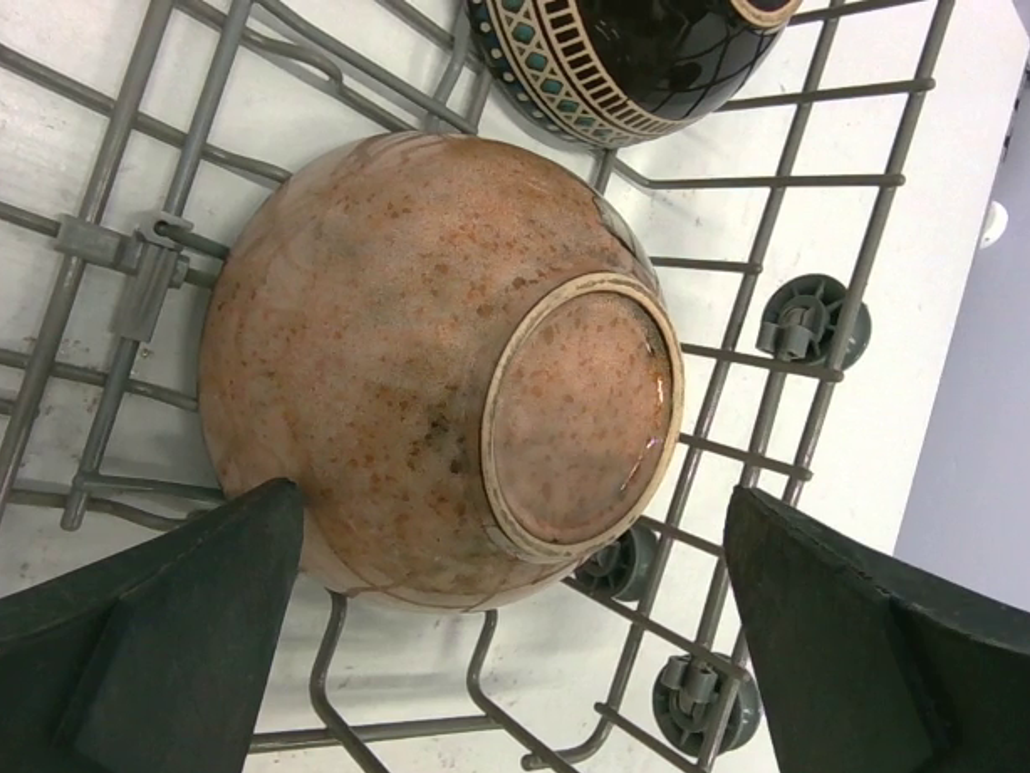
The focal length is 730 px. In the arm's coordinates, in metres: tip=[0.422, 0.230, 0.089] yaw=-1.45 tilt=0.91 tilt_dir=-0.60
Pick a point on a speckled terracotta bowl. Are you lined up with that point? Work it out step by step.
Speckled terracotta bowl: at (443, 361)
Where the gripper would land if lowered vertically: (498, 485)
Gap right in the picture ≈ -0.009 m
Gap up in the picture ≈ 0.026 m
Picture right, in the arm's axes = (cos(yaw), sin(yaw)) = (cos(-1.45), sin(-1.45)) = (0.121, -0.993)
Picture up, in the arm's axes = (-sin(yaw), cos(yaw)) = (0.993, 0.121)
Move = gap right · picture right + gap up · picture up = -0.009 · (0.121, -0.993) + 0.026 · (0.993, 0.121) = (0.025, 0.012) m
Target = tip + move = (0.422, 0.230) + (0.025, 0.012) = (0.447, 0.242) m
Length of the move = √(0.025² + 0.012²) = 0.028 m
Lined up (within 0.02 m)? 0.028 ≥ 0.02, so no
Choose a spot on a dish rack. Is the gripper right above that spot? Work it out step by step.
Dish rack: at (146, 252)
Where the gripper would land if lowered vertically: (498, 485)
Gap right in the picture ≈ -0.046 m
Gap up in the picture ≈ 0.047 m
Picture right, in the arm's axes = (cos(yaw), sin(yaw)) = (cos(-1.45), sin(-1.45)) = (0.121, -0.993)
Picture up, in the arm's axes = (-sin(yaw), cos(yaw)) = (0.993, 0.121)
Move = gap right · picture right + gap up · picture up = -0.046 · (0.121, -0.993) + 0.047 · (0.993, 0.121) = (0.041, 0.051) m
Target = tip + move = (0.422, 0.230) + (0.041, 0.051) = (0.463, 0.281) m
Length of the move = √(0.041² + 0.051²) = 0.065 m
Lined up (within 0.02 m)? 0.065 ≥ 0.02, so no
